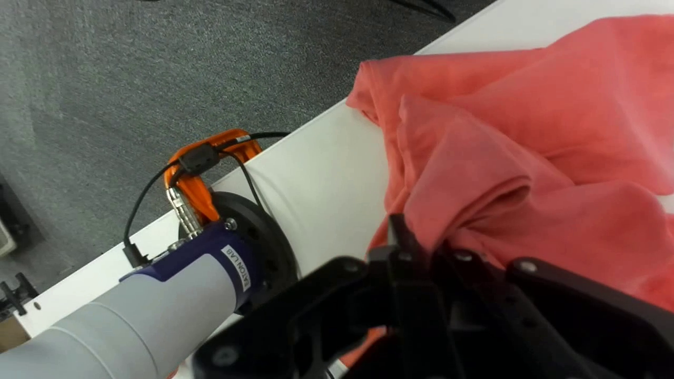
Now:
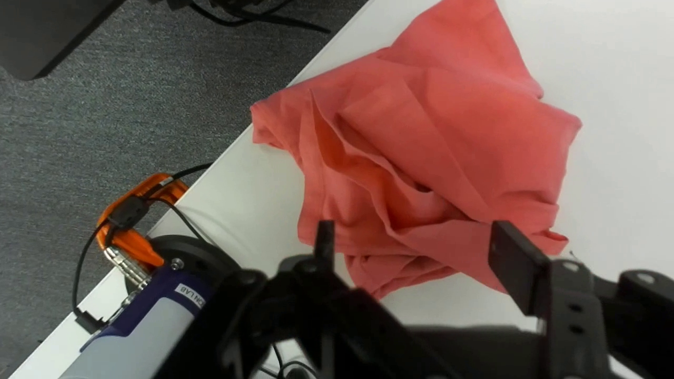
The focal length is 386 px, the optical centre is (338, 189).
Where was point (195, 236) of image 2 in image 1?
[255, 201]
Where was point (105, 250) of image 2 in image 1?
[168, 190]
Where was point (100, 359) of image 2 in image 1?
[132, 296]
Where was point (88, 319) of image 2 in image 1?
[134, 252]
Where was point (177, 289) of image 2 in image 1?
[223, 250]
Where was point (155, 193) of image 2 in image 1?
[229, 147]
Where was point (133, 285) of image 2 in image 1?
[184, 232]
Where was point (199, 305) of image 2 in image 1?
[240, 272]
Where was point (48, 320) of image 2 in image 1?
[113, 238]
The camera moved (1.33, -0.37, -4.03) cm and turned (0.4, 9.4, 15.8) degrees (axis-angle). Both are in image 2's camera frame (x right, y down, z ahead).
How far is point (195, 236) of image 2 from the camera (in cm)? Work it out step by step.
Same point in image 1: (255, 201)
Lens distortion: small
Without the rotation = (255, 201) rotated by (-0.4, -9.4, -15.8) degrees = (194, 237)
Disparity in x = 194 - 195 = -1 px, too small to triangulate
Depth ≈ 44.8 cm
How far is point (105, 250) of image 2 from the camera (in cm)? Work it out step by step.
Same point in image 1: (168, 190)
Lens distortion: small
Without the rotation = (168, 190) rotated by (-0.4, -9.4, -15.8) degrees = (94, 253)
Disparity in x = 94 - 105 = -11 px
Pixels from centre = 94 - 338 = -244 px
Depth = (focal length × move right - pixels from centre × move ahead) / disparity = (386 × 1.33 - (-244) × (-4.03)) / (-11) = (513.38 - 983.32) / (-11) = -469.94 / (-11) = 42.7 cm
